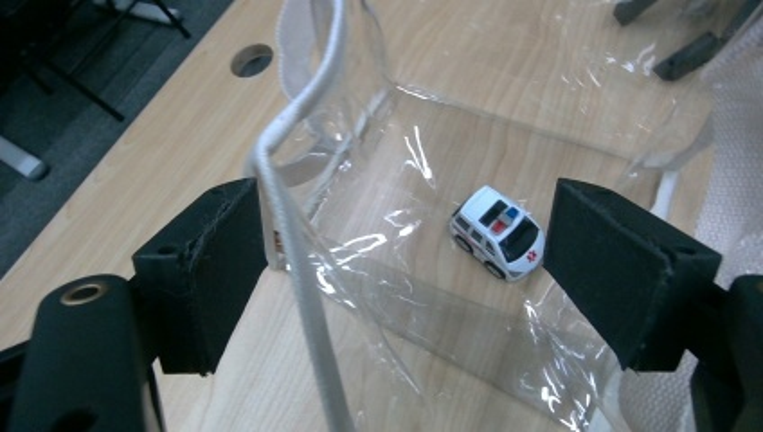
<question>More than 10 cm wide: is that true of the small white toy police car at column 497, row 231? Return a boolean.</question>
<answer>false</answer>
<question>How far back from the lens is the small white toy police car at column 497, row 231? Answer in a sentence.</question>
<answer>The camera sees the small white toy police car at column 497, row 231 at a depth of 247 mm.</answer>
